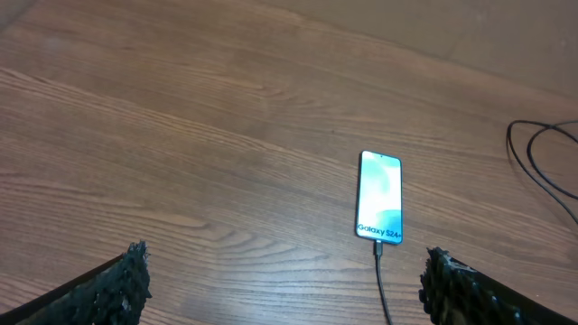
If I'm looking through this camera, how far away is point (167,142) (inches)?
18.6 inches.
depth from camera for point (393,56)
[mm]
685 millimeters.
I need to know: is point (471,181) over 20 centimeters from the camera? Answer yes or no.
Yes.
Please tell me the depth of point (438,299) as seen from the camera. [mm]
91 millimeters.
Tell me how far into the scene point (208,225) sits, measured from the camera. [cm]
42.1 centimeters.
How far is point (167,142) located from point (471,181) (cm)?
54.7 centimeters.
